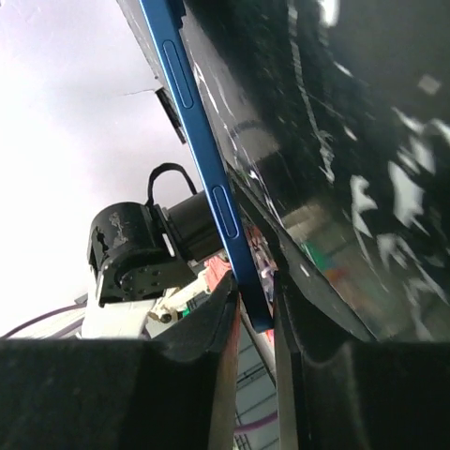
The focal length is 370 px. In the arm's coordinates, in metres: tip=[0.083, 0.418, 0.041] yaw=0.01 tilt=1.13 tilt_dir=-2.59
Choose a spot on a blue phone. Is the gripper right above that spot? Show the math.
Blue phone: at (164, 14)
Where the gripper would land: (317, 245)
Offset right in the image ≈ -0.068 m
Offset up in the image ≈ 0.066 m
Image right, in the arm's axes = (cos(yaw), sin(yaw)) = (cos(0.01), sin(0.01)) = (1.000, 0.010)
Image up, in the arm's axes = (-sin(yaw), cos(yaw)) = (-0.010, 1.000)
Move = offset right · image right + offset up · image up = -0.068 · (1.000, 0.010) + 0.066 · (-0.010, 1.000) = (-0.069, 0.065) m
New position = tip + move = (0.083, 0.418) + (-0.069, 0.065) = (0.014, 0.483) m
Length of the move = √((-0.069)² + 0.065²) = 0.095 m
Lined up (within 0.02 m)? 0.095 ≥ 0.02, so no
